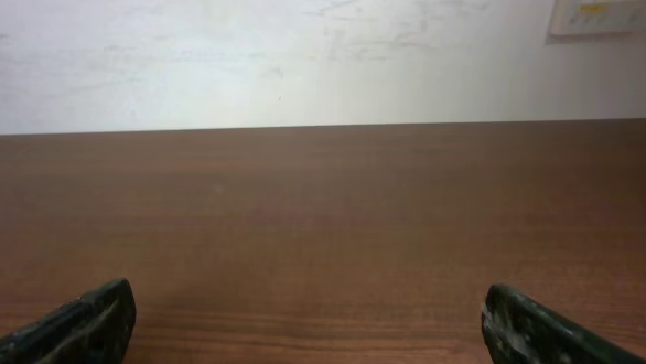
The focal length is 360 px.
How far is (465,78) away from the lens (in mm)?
581

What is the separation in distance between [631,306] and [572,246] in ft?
0.231

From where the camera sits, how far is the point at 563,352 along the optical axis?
69 millimetres

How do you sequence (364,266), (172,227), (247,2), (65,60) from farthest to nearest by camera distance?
(65,60)
(247,2)
(172,227)
(364,266)

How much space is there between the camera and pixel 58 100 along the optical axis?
0.609 meters

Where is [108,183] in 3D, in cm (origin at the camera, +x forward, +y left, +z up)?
(48.5, 29.7, -0.2)

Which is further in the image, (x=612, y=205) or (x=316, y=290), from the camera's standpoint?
(x=612, y=205)

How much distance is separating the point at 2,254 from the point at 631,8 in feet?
2.802

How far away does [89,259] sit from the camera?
35.6 cm

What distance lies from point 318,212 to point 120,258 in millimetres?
211

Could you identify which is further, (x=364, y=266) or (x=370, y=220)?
(x=370, y=220)

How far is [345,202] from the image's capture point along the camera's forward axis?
429 millimetres

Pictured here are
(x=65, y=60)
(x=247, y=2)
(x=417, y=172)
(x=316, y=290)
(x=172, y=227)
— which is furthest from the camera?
(x=65, y=60)

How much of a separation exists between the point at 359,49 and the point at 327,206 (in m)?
0.278

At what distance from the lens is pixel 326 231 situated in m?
0.385

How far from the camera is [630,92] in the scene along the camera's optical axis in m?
0.590

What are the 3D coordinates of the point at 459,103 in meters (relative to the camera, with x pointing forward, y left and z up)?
(0.603, -0.228, 0.133)

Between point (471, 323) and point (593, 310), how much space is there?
10.1 cm

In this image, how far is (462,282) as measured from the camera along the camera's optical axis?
320mm

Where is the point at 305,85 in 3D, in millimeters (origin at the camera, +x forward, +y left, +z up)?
(591, 29, 160)

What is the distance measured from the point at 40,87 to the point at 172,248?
468mm

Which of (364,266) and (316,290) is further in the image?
(364,266)

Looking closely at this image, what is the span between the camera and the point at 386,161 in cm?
51.2
